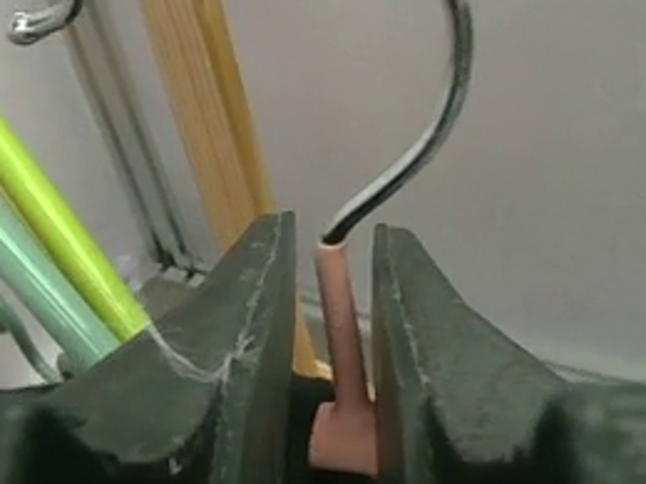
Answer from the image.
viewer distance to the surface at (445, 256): 77.4 cm.
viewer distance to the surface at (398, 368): 9.3 cm.
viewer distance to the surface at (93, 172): 84.4 cm.
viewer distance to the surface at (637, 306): 71.4 cm.
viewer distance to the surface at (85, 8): 74.5 cm.
